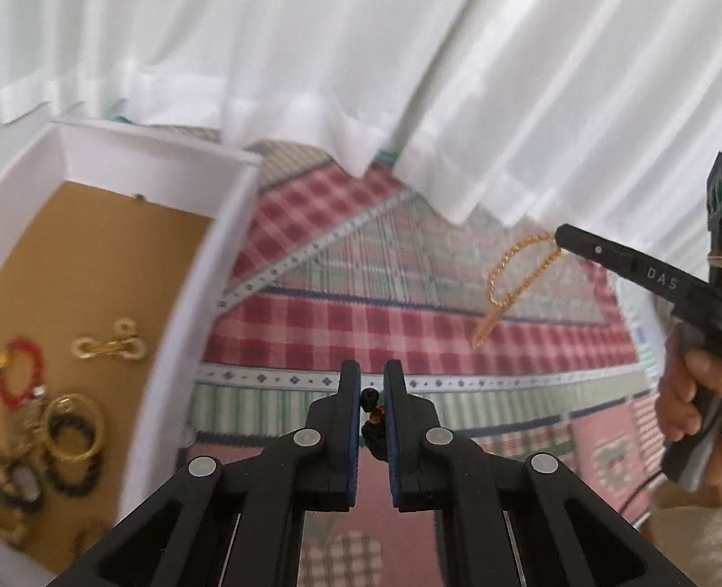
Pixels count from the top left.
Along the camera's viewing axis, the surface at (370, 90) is 427 mm out.
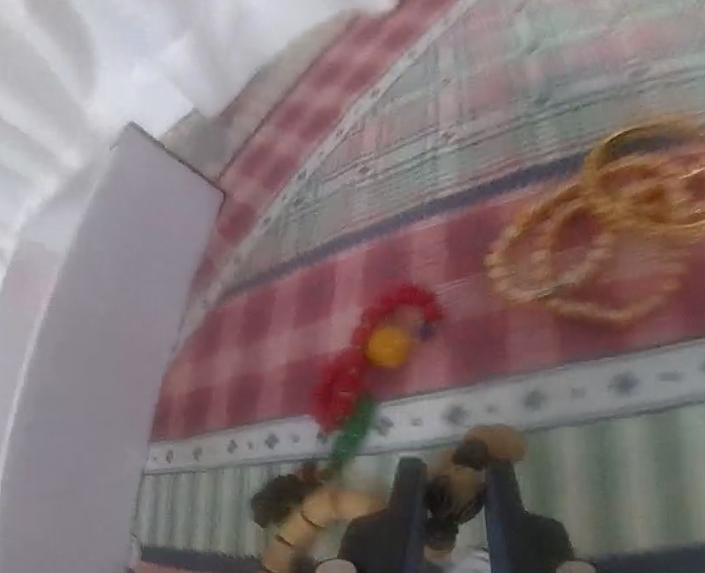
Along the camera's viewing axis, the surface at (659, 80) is 200 mm out.
